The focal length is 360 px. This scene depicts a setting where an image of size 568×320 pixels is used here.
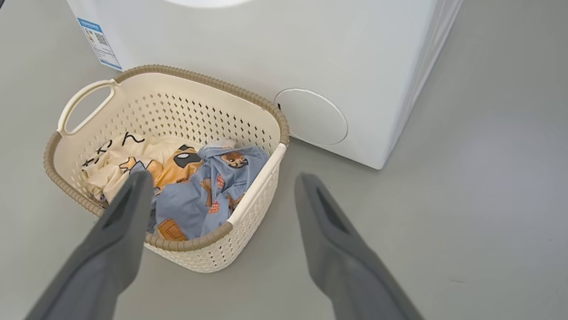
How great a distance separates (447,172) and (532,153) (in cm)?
11.6

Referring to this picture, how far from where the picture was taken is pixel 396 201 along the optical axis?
50.5 centimetres

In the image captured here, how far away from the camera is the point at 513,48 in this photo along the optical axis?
0.66 metres

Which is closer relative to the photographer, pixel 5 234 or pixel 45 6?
pixel 5 234

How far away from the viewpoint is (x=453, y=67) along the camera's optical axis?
0.64 m

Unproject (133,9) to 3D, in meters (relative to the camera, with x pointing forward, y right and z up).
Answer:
(0.477, -0.215, 0.217)

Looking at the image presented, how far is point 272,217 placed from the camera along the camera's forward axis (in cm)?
49.3

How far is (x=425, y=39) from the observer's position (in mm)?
336

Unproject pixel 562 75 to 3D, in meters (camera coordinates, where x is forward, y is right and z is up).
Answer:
(0.624, 0.419, 0.132)

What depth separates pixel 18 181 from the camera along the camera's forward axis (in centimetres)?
53.5

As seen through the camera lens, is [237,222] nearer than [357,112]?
Yes

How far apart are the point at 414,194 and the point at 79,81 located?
629mm

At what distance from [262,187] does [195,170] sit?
0.464 ft

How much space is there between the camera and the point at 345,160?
540 millimetres

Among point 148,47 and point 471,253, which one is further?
point 148,47

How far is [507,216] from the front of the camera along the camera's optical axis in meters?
0.49

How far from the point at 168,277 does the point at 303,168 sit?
23.3 centimetres
